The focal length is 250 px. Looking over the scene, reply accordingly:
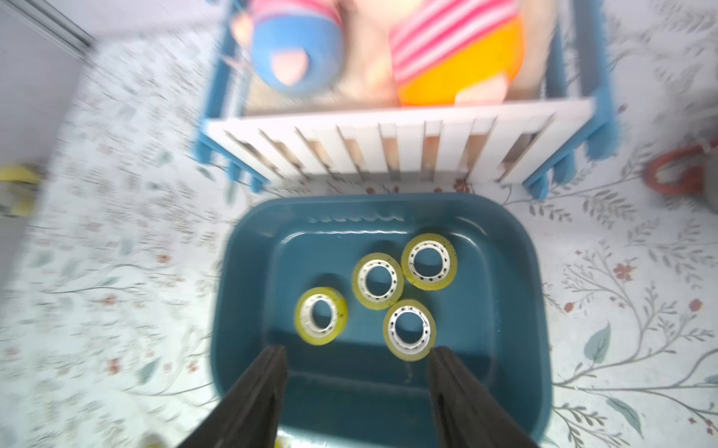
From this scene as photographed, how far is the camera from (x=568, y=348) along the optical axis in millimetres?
207

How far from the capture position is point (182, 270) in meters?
0.31

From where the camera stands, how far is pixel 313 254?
0.887 ft

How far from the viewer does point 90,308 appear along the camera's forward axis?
1.076 ft

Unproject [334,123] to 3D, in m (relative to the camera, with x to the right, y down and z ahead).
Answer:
(-0.015, -0.066, 0.185)

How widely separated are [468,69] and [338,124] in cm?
9.2

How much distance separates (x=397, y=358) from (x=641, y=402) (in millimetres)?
183

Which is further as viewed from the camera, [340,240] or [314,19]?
[340,240]

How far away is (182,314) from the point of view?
0.972ft

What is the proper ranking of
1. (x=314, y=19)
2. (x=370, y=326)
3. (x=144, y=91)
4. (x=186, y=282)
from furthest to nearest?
(x=144, y=91) → (x=186, y=282) → (x=370, y=326) → (x=314, y=19)

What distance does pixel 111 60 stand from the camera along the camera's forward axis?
434mm

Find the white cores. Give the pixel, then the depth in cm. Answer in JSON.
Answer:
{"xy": [408, 329], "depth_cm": 23.5}

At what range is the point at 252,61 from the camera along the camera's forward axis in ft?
0.71

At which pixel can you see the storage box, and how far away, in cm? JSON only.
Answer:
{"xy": [240, 310], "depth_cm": 23.3}

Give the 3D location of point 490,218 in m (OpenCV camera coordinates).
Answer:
(0.105, -0.001, 0.194)

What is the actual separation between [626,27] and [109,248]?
65.4 centimetres

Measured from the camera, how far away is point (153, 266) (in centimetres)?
32.1

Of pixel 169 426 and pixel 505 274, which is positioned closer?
pixel 505 274

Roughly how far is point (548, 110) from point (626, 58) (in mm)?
196
